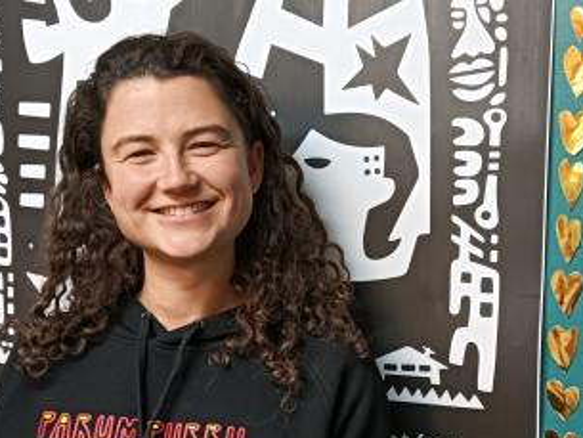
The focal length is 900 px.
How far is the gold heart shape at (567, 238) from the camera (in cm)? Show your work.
Edge pixels: (568, 216), (568, 262)
True size ≈ 5.4 cm
Apparent size = 262 − 216 = 46 px
Depth = focal length × true size ÷ apparent size = 900 × 5.4 ÷ 46 = 105.7 cm
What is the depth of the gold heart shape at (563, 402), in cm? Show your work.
Edge pixels: (563, 382), (563, 419)
True size ≈ 4.4 cm
Apparent size = 419 − 382 = 37 px
Depth = focal length × true size ÷ apparent size = 900 × 4.4 ÷ 37 = 107.0 cm
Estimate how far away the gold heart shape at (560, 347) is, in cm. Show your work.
Edge pixels: (562, 326), (562, 369)
True size ≈ 5.2 cm
Apparent size = 369 − 326 = 43 px
Depth = focal length × true size ÷ apparent size = 900 × 5.2 ÷ 43 = 108.8 cm
